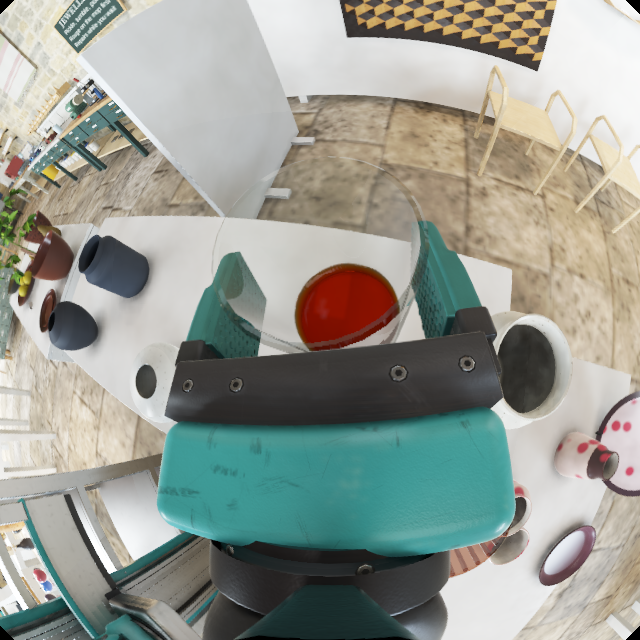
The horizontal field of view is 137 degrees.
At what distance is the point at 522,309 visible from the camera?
1.06 meters

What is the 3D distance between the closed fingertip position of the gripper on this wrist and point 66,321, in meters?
0.69

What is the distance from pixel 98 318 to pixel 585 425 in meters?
1.39

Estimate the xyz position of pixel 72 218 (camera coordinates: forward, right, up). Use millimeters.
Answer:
(2263, -3282, 1346)

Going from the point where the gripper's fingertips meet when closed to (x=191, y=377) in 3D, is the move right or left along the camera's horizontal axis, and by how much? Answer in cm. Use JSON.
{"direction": "left", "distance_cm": 4.5}

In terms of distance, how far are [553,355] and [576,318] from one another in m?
1.38

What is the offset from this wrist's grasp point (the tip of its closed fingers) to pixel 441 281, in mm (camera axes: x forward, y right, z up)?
(-45, 36, -14)

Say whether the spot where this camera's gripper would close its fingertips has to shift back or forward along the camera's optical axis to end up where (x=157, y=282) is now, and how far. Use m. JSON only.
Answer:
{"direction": "forward", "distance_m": 0.418}

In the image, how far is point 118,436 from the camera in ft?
4.48

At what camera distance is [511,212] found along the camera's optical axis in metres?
1.18

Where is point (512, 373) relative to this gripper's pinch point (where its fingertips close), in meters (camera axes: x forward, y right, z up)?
(0.176, 0.268, -0.103)

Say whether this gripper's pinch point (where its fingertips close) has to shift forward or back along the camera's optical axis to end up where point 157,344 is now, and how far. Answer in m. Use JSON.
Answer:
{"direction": "forward", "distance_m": 0.272}

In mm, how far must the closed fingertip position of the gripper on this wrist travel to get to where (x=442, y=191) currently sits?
1525

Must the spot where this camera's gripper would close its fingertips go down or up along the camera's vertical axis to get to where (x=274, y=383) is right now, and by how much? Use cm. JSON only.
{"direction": "down", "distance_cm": 4.4}

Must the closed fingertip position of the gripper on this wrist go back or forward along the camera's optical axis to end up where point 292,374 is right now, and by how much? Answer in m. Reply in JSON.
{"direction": "back", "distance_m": 0.060}

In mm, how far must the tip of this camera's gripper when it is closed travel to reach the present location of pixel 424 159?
1695

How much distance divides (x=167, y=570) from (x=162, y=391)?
1.797 feet

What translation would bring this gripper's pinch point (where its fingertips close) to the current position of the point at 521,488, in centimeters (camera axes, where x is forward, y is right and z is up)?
(21.4, 39.1, -35.9)

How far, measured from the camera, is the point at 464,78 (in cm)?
104.4

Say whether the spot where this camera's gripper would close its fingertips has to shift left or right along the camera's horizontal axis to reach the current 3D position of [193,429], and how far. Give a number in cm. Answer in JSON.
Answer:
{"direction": "left", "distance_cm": 4.0}
